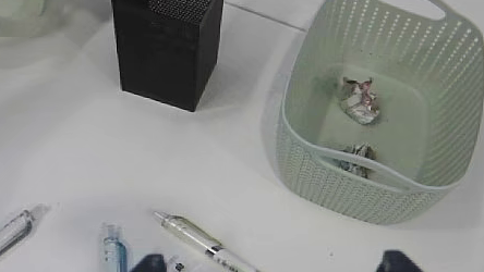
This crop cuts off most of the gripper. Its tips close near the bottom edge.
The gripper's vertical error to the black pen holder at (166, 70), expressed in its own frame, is 5.1 centimeters down.
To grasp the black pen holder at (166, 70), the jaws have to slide left.
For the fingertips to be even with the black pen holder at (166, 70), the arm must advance 35.3 centimeters.
